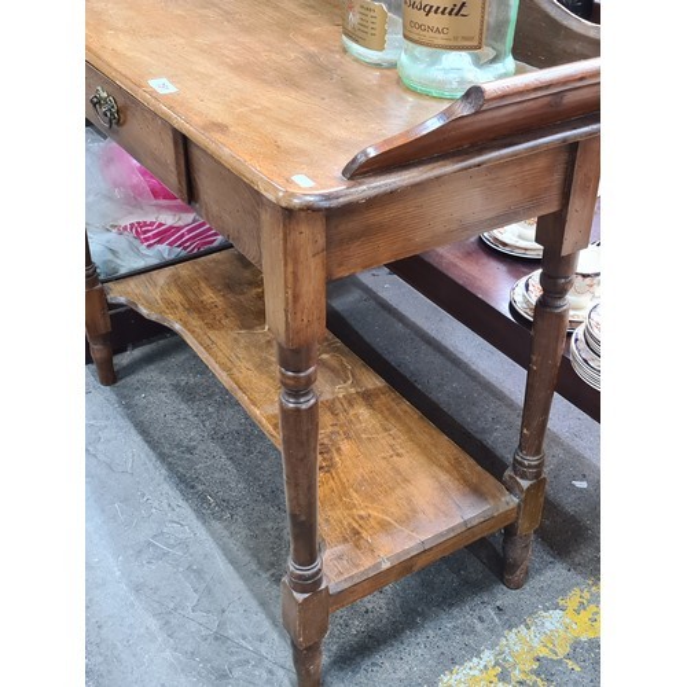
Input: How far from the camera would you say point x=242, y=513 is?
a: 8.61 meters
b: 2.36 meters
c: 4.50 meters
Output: b
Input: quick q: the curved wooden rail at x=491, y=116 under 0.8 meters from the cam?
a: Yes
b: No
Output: b
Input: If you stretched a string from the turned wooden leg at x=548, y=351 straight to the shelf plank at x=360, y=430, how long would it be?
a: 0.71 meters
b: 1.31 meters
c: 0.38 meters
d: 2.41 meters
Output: c
